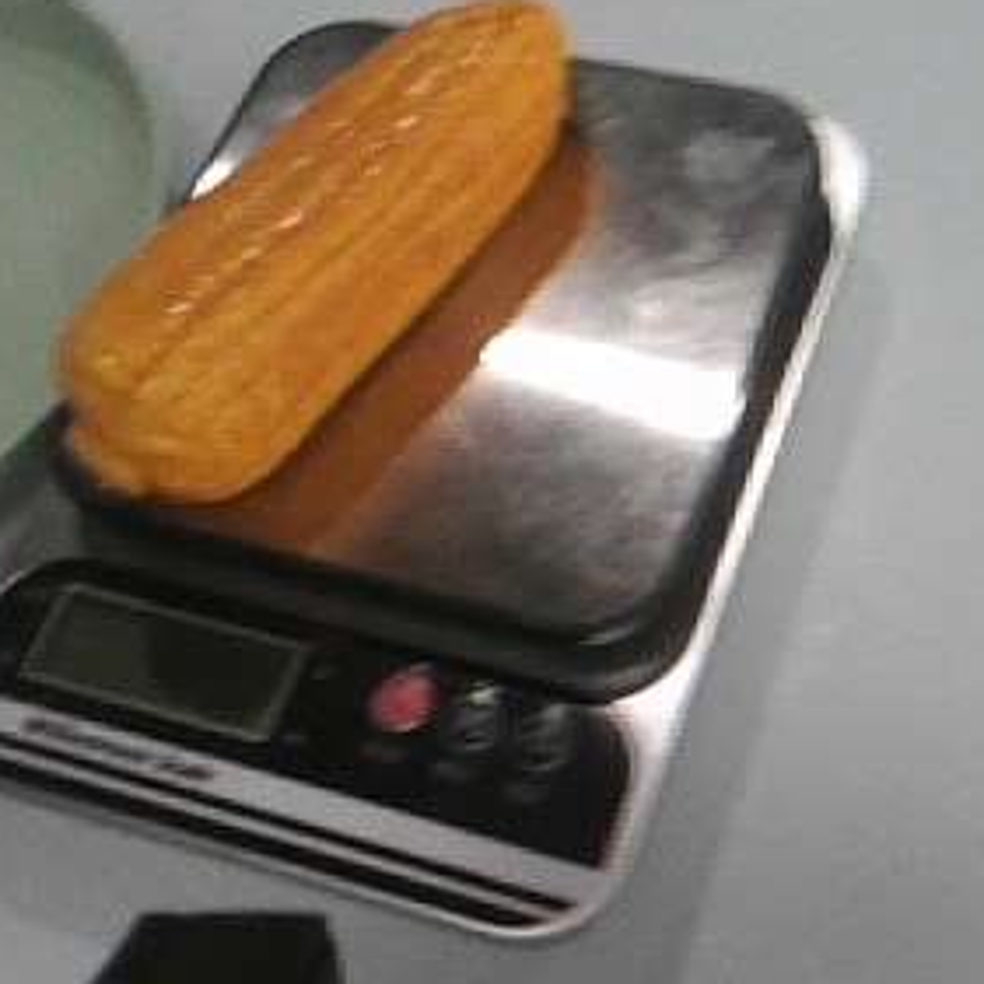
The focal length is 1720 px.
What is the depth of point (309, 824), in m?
0.323
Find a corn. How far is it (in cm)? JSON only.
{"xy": [274, 281], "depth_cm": 32.2}
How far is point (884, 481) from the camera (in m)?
0.373
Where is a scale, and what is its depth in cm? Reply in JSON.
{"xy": [390, 674], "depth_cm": 33.5}
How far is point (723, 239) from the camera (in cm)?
36.4
